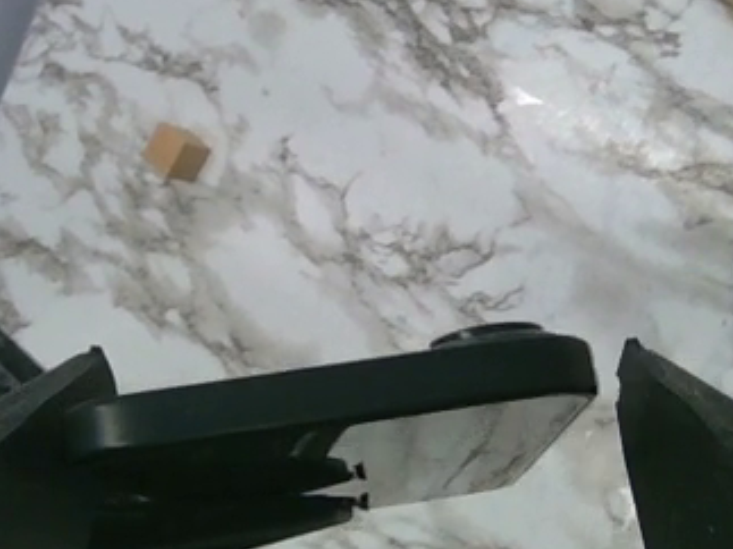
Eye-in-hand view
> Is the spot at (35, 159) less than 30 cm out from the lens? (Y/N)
N
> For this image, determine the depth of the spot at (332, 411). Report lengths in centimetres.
10.8 cm
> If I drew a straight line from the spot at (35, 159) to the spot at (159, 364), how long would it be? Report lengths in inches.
7.3 in
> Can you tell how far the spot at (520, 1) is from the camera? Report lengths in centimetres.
44.8 cm
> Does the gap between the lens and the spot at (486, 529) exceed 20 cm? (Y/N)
Y
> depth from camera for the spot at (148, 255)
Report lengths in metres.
0.570 m
